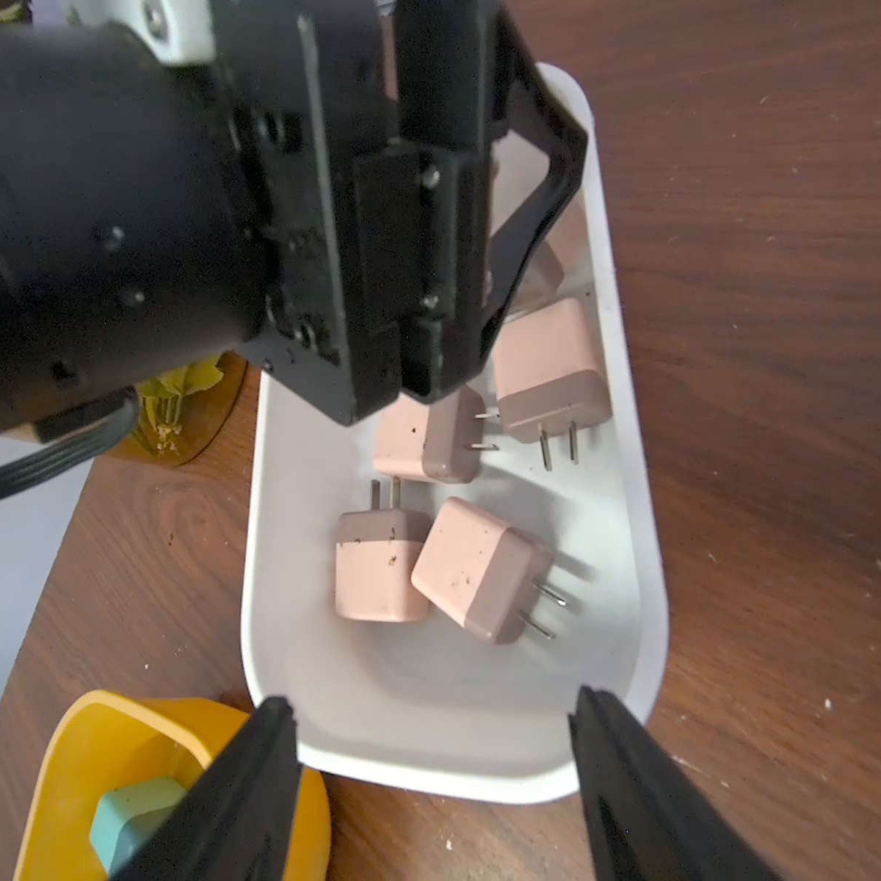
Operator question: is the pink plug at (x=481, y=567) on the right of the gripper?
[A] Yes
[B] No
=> A
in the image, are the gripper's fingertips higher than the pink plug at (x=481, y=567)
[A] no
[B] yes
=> A
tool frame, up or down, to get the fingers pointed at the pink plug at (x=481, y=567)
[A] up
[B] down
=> B
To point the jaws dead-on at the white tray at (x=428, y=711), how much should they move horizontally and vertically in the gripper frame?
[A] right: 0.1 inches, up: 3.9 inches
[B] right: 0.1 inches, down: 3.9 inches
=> B
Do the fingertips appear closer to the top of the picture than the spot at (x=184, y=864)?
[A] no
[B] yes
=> B
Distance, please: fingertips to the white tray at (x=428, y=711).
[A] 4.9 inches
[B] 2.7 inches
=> A
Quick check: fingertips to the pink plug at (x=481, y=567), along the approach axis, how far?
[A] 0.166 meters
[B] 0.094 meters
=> B
